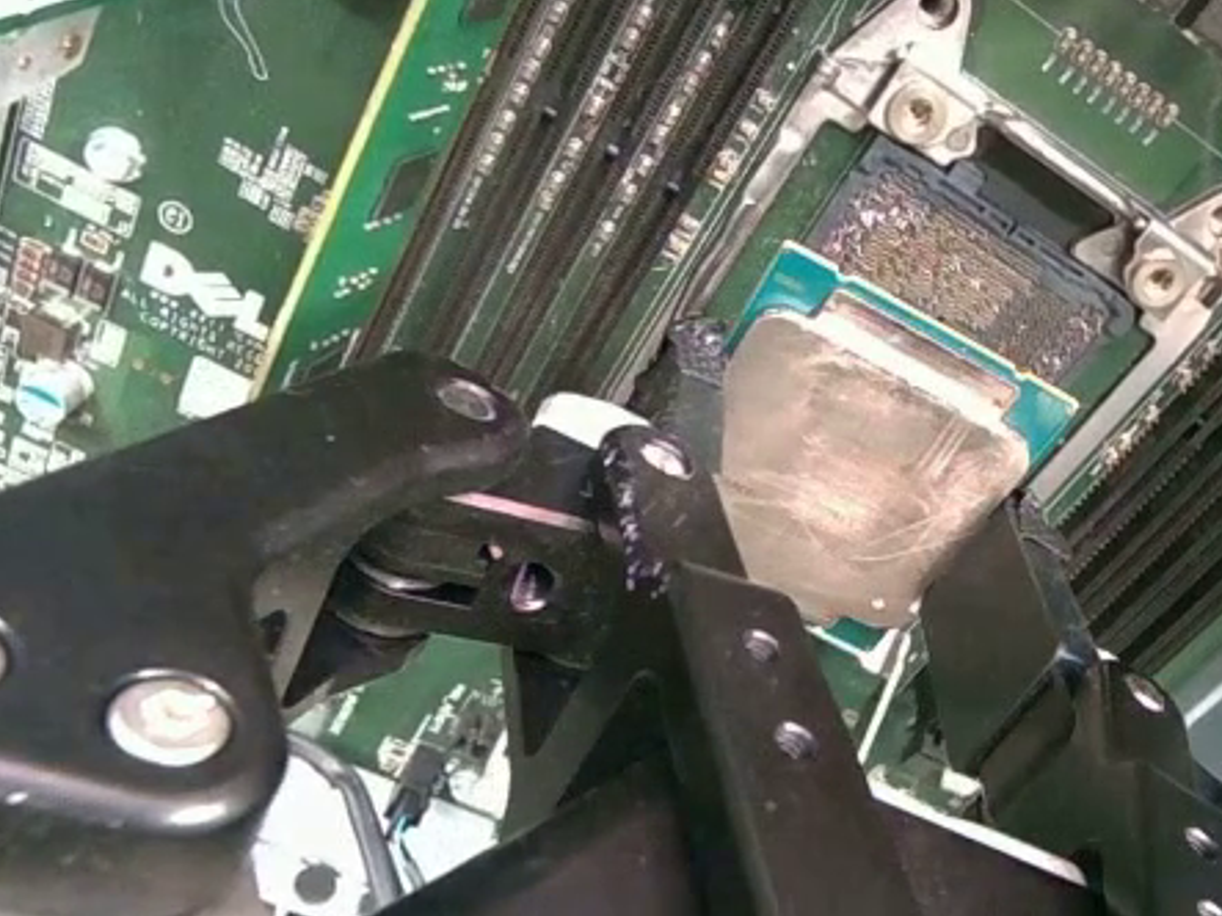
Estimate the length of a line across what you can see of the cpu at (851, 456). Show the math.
Actual span ≈ 4.0 cm
Opposite edges: (723, 381), (972, 528)
Span in pixels = √((972 - 723)² + (528 - 381)²) = 289 px
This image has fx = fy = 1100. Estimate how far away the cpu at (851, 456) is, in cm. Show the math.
Depth = focal length × actual span / span in pixels = 1100 × 4.0 / 289 = 15.2 cm
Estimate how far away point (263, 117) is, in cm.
16.1
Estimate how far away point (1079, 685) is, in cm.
12.1
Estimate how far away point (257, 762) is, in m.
0.060
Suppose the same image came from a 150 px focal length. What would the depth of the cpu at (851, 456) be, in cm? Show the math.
Depth = focal length × actual span / span in pixels = 150 × 4.0 / 289 = 2.1 cm
